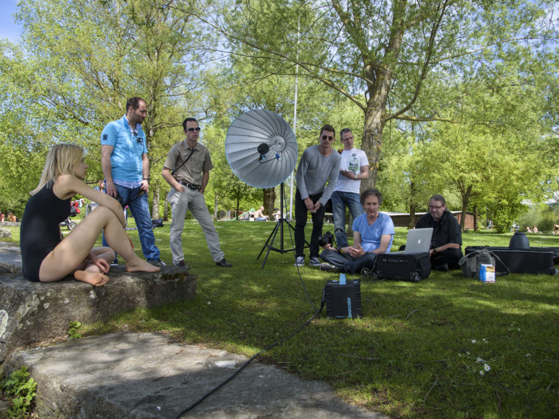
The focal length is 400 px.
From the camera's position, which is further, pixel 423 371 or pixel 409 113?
pixel 409 113

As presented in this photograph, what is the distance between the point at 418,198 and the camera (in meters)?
36.5

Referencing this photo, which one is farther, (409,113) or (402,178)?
(402,178)

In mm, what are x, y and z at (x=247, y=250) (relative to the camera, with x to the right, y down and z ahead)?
(-743, 981, 9489)

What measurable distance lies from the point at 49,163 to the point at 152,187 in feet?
83.2

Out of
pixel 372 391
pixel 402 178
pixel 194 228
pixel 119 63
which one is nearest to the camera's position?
pixel 372 391

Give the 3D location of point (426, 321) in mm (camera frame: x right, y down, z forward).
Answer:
(1376, 1049, 3682)

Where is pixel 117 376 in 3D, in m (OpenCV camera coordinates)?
(-1.04, 1.08, 2.61)

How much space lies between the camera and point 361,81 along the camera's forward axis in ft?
42.0

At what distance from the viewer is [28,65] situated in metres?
23.8

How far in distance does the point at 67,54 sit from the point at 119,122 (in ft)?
68.4

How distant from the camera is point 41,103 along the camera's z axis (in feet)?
79.1

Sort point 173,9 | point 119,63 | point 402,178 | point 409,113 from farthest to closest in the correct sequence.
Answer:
point 402,178, point 119,63, point 409,113, point 173,9

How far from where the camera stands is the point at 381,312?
4.02 metres

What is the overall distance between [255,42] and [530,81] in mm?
8204

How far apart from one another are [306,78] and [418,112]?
3.99 m

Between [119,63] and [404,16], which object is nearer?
[404,16]

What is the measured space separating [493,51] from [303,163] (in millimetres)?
8133

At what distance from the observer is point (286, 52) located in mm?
10991

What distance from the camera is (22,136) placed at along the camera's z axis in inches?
967

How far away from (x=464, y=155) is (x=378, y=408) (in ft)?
99.1

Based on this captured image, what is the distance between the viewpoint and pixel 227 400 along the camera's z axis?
91.2 inches

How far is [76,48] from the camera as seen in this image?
22.8 metres
